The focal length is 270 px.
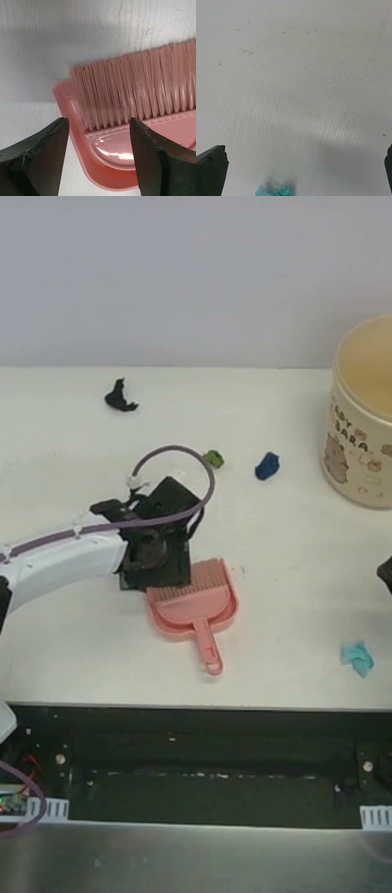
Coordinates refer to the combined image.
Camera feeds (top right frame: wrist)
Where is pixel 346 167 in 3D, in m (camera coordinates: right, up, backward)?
(0.057, -0.075, -0.287)

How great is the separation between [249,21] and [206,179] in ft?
0.846

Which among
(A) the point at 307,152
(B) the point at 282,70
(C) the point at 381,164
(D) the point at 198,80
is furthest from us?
(D) the point at 198,80

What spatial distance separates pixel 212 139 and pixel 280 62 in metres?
0.126

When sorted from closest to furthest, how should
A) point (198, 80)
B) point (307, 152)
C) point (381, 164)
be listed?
1. point (381, 164)
2. point (307, 152)
3. point (198, 80)

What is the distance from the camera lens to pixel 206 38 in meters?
0.354

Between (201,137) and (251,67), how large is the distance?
106mm

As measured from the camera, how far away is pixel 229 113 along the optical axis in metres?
0.332

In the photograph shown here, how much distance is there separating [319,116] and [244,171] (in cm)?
11.0

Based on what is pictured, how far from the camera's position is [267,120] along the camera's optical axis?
1.044 feet

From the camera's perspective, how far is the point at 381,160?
279 millimetres

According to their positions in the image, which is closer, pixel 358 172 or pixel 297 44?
pixel 358 172

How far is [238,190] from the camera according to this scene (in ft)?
1.035

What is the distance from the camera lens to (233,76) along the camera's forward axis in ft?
1.106

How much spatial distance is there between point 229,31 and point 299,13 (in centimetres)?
9.1

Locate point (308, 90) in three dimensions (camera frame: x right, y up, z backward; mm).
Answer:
(16, 9, -310)

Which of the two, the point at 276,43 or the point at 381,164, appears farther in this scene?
the point at 276,43

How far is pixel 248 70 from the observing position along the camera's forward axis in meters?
0.333

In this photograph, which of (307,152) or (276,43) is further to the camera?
(276,43)

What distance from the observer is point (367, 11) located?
0.305 meters

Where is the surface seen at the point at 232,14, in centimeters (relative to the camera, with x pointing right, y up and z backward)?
(-7.6, 10.3, -34.8)

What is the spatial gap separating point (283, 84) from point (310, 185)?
0.391ft

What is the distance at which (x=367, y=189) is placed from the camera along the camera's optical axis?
0.913 ft
